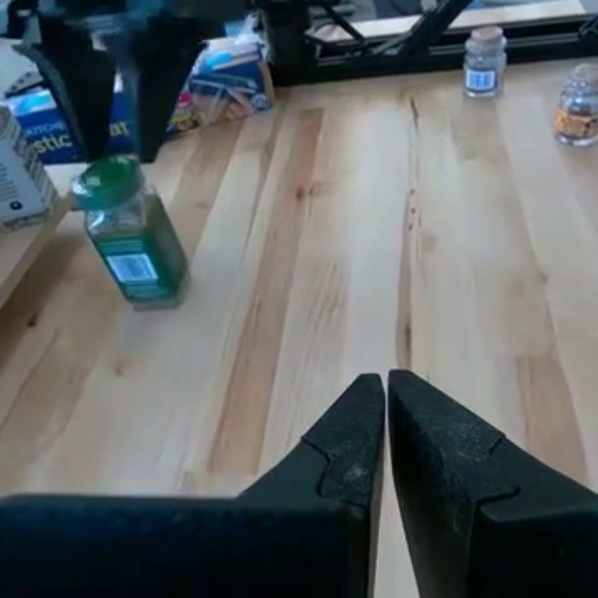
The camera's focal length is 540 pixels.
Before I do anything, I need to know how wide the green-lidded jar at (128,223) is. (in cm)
5.0 cm.
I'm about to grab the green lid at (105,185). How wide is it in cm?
4.2 cm.
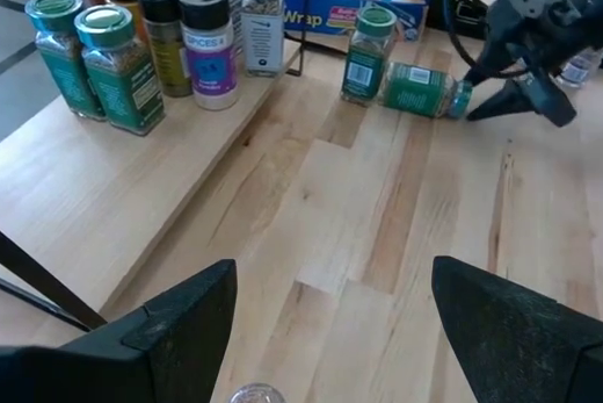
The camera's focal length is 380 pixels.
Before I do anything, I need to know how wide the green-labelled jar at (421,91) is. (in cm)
5.5 cm.
